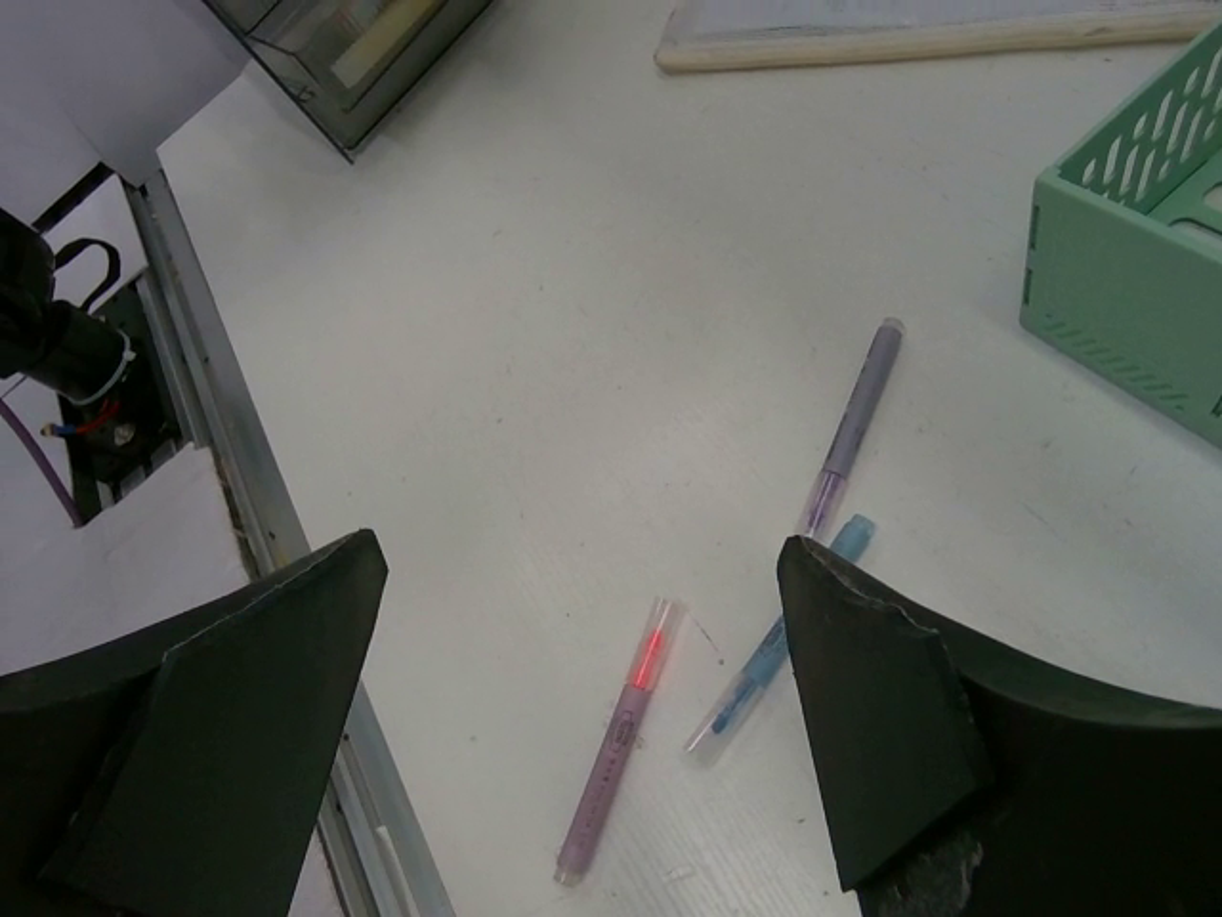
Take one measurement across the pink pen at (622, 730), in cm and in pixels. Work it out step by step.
Actual size ~ 12.0 cm
Endpoints: (565, 883), (671, 603)
Size in the image = sqrt((671 - 565)**2 + (883 - 603)**2) = 299 px
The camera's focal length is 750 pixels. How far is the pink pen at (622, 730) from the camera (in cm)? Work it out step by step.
Distance = focal length * actual size / size in the image = 750 * 12.0 / 299 = 30.1 cm
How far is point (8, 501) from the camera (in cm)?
58.6
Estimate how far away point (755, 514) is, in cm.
33.5
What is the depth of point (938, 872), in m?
0.080
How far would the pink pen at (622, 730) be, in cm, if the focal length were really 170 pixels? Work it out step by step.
Distance = focal length * actual size / size in the image = 170 * 12.0 / 299 = 6.8 cm
